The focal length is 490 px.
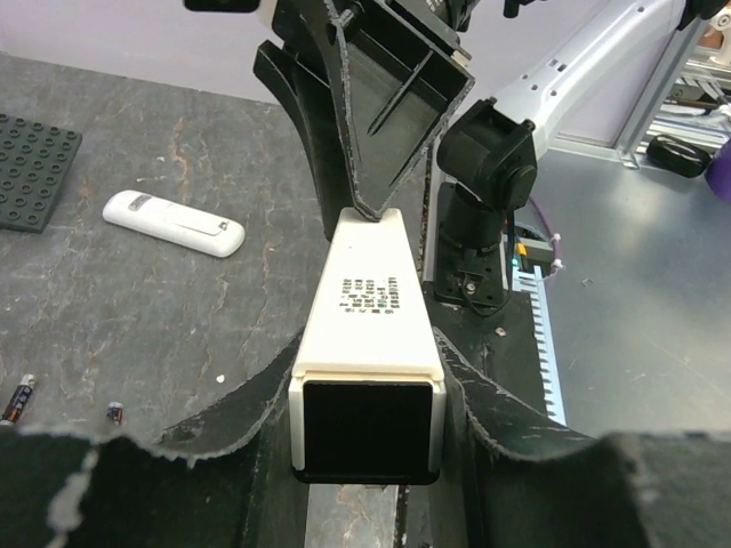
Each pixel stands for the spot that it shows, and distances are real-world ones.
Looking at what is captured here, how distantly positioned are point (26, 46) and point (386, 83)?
32.89 inches

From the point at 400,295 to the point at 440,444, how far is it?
0.146 ft

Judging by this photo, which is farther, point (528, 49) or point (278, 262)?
point (528, 49)

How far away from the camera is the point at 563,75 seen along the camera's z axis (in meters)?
0.435

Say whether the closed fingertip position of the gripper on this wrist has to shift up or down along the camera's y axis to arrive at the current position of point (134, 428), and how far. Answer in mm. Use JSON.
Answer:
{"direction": "down", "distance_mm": 93}

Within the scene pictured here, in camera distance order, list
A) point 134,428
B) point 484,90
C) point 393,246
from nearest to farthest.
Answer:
point 393,246 → point 134,428 → point 484,90

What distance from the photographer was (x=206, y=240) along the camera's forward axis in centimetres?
48.2

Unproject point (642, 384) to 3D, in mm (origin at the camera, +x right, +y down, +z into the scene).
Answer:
(253, 101, 441)

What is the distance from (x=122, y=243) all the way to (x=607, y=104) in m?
0.684

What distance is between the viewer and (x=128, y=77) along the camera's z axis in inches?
31.11

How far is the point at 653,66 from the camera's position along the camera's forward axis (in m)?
0.680

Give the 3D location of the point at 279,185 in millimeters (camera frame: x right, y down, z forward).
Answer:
(-103, -105, 588)

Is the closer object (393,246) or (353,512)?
(393,246)

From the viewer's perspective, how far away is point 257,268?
48.7cm

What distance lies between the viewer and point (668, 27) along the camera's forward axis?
0.456 m

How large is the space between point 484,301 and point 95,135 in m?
0.512

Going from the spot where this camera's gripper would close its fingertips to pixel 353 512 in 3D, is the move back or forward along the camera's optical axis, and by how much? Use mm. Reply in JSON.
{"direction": "forward", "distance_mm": 187}

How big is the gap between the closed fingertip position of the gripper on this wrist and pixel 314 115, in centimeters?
14.7

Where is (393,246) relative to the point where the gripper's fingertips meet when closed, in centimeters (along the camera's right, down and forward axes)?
(0.9, -2.9, 2.3)

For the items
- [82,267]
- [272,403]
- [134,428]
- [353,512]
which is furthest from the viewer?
[82,267]

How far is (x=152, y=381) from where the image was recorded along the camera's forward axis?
0.386 meters

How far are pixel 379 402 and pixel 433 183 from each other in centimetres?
56.7

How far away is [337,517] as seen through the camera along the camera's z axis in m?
0.332

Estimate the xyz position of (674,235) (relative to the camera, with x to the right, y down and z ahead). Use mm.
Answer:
(393, -49, 613)

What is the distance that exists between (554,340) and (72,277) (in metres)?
0.450

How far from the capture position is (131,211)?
1.622 feet

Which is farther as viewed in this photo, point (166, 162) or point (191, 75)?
point (191, 75)
